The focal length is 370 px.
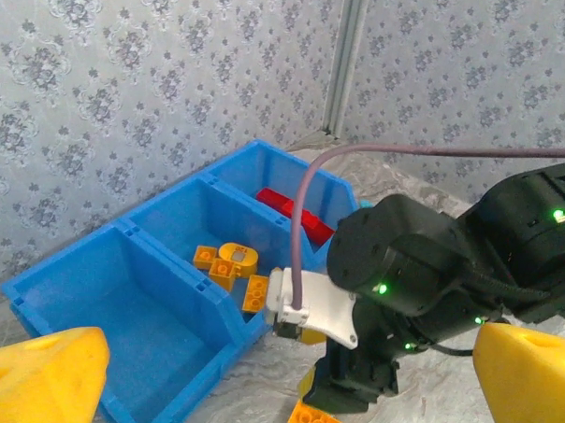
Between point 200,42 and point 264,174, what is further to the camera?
point 264,174

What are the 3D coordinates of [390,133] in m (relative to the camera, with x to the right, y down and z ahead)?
(0.275, -0.198, 0.932)

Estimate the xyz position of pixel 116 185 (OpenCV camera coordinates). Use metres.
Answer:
(-0.270, -0.043, 0.595)

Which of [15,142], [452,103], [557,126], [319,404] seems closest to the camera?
[319,404]

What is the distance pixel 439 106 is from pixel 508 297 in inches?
27.55

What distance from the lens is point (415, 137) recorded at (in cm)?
88.9

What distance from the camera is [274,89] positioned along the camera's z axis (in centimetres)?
78.1

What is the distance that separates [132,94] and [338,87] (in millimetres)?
565

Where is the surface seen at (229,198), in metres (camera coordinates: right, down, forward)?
(-0.081, -0.020, 0.563)

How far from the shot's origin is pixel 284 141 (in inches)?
35.91

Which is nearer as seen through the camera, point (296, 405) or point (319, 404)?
point (319, 404)

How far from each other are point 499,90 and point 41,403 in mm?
858

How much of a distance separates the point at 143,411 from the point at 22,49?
0.44m

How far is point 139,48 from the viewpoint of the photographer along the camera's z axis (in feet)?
1.68

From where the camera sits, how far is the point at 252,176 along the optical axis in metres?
0.70

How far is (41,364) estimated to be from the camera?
71 mm

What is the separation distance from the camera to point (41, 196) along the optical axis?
19.99 inches

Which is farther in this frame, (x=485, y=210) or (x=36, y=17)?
(x=36, y=17)

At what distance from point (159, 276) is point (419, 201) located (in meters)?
0.56

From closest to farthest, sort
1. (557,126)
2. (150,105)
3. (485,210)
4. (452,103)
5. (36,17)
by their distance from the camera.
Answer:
(485,210)
(36,17)
(150,105)
(557,126)
(452,103)

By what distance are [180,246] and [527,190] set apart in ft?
1.67

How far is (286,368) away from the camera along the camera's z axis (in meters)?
0.49

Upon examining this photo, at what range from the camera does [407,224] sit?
21.0cm
